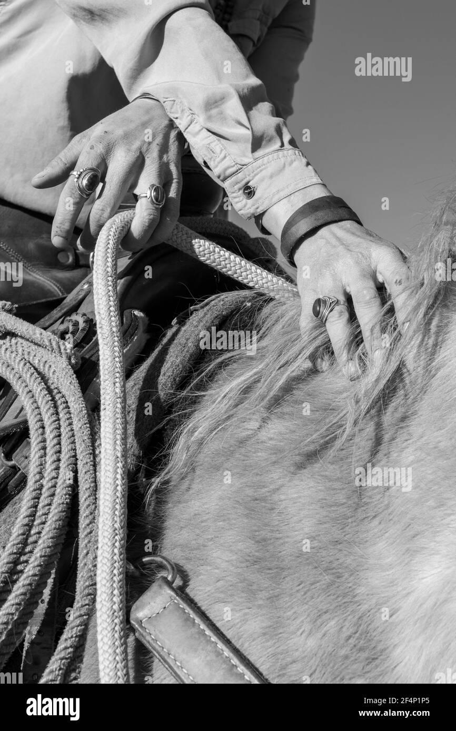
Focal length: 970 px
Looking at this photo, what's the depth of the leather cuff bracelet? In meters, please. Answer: 0.933 meters
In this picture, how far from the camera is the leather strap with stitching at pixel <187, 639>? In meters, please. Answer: 0.781 meters
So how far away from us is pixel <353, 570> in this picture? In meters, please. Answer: 0.787 meters
